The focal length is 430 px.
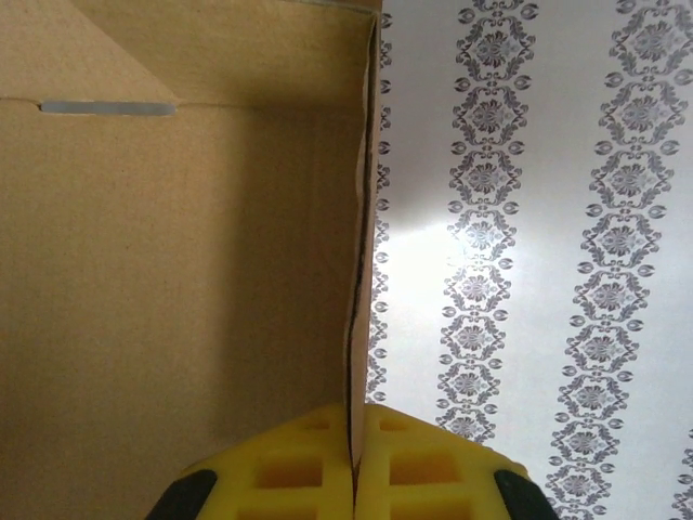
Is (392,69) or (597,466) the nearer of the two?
(392,69)

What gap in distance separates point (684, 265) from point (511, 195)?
180 mm

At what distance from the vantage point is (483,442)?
0.516 m

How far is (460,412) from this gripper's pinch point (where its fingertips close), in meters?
0.462

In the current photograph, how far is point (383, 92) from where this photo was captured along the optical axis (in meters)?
0.428

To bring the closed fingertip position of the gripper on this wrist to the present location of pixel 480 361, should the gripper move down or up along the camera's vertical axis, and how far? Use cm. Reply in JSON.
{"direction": "down", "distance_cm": 7.6}

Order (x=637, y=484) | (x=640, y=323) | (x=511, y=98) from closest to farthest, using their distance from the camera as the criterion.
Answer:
(x=511, y=98) → (x=640, y=323) → (x=637, y=484)

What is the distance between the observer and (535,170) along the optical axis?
0.419 m

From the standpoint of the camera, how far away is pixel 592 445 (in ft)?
1.593

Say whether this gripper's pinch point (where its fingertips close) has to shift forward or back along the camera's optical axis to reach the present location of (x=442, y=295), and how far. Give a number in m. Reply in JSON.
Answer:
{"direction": "forward", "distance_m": 0.383}

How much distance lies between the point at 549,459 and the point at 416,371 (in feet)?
0.624

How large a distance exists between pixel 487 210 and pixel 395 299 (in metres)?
0.140

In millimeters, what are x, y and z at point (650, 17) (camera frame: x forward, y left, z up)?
(363, -261, 212)

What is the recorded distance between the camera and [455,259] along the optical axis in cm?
46.1

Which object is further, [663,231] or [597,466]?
[597,466]

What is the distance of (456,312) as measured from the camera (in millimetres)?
478

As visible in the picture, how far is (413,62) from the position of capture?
41.4 centimetres

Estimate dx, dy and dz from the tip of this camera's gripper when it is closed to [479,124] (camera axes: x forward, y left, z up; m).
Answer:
(0.325, -0.130, 0.174)

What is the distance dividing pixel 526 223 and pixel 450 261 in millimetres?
86

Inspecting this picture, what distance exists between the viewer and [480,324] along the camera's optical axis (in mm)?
476

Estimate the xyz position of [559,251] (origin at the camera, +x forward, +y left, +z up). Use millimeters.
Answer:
(435, -218, 13)

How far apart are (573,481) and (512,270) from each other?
275 mm

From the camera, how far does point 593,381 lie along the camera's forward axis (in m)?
0.465

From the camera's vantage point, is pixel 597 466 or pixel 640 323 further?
pixel 597 466

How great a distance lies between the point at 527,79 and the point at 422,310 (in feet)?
0.842

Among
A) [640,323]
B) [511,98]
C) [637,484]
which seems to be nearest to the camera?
[511,98]

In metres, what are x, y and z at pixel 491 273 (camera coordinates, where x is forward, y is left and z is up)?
(0.457, -0.155, -0.010)
